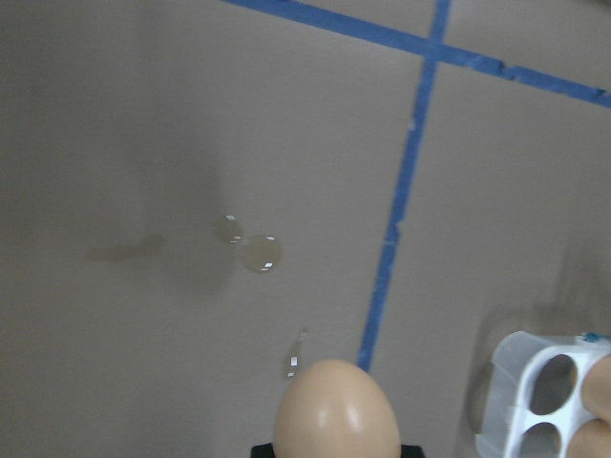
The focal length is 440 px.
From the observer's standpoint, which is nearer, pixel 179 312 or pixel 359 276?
pixel 179 312

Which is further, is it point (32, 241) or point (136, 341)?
point (136, 341)

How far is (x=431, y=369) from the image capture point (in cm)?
28.9

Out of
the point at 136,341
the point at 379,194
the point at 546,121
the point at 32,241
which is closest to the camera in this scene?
the point at 32,241

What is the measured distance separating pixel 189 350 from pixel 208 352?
0.01 metres

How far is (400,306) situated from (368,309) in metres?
0.02

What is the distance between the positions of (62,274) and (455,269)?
226 millimetres

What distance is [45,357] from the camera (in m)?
0.23

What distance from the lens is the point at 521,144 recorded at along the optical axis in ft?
0.92

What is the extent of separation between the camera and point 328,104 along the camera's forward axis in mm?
244

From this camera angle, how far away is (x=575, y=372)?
0.31m

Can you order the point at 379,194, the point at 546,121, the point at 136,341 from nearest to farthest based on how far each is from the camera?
the point at 136,341
the point at 379,194
the point at 546,121

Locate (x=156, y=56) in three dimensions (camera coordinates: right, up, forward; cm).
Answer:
(-7.4, 8.6, 21.8)

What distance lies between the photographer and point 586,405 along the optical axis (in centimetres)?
30.7

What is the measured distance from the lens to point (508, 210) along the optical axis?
0.939 feet

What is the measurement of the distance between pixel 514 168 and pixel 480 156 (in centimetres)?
2.7

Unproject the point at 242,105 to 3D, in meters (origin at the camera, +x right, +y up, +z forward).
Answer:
(-0.033, 0.066, 0.232)

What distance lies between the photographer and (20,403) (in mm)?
227

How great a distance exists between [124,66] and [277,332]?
0.16m

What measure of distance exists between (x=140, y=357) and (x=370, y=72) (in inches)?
7.91

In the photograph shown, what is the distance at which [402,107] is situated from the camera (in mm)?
255

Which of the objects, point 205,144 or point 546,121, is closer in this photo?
point 205,144

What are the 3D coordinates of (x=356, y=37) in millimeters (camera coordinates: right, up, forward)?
(28, 107, 244)
